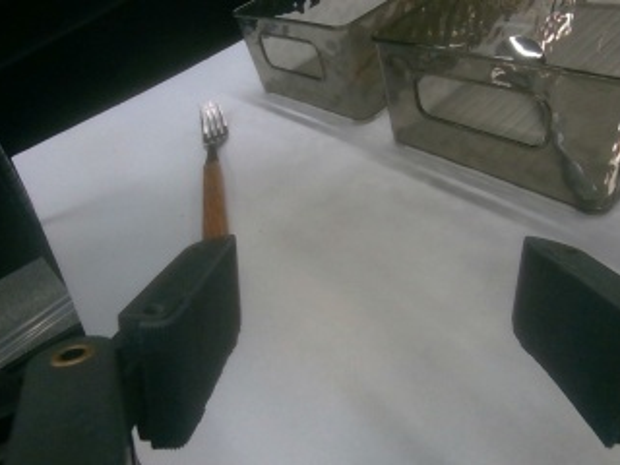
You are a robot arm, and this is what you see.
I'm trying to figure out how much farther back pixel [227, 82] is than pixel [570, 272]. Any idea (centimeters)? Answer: about 38.8cm
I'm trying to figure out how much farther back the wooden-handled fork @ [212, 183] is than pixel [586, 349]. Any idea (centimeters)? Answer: about 23.7cm
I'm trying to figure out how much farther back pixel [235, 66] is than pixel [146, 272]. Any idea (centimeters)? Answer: about 21.1cm
